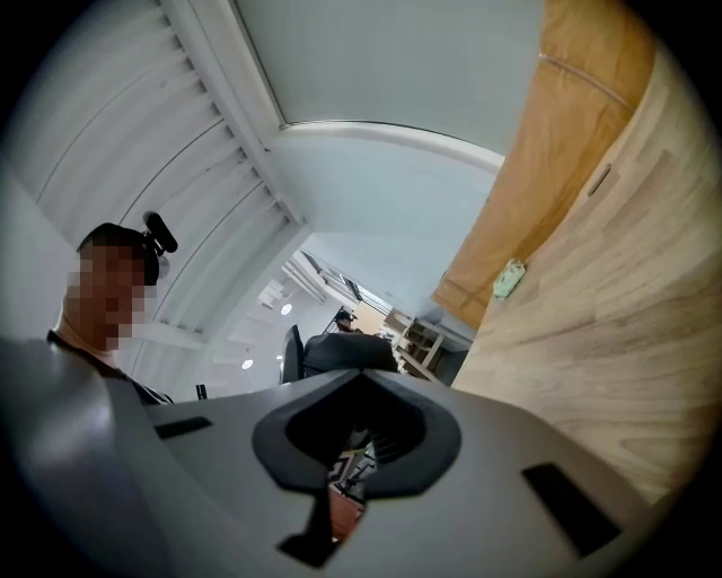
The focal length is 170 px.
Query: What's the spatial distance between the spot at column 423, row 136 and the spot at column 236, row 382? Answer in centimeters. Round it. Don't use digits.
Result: five hundred eighty-seven centimetres
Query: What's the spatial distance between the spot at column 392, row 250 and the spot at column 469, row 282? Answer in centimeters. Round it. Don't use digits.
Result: sixty-eight centimetres
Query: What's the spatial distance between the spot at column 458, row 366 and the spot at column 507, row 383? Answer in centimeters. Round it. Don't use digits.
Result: one hundred sixty-three centimetres
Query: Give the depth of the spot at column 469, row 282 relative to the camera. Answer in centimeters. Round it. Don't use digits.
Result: ninety-six centimetres
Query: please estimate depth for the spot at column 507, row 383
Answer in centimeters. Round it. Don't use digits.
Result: thirty-one centimetres
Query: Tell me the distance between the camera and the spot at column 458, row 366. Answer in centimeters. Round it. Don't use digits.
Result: one hundred sixty-two centimetres
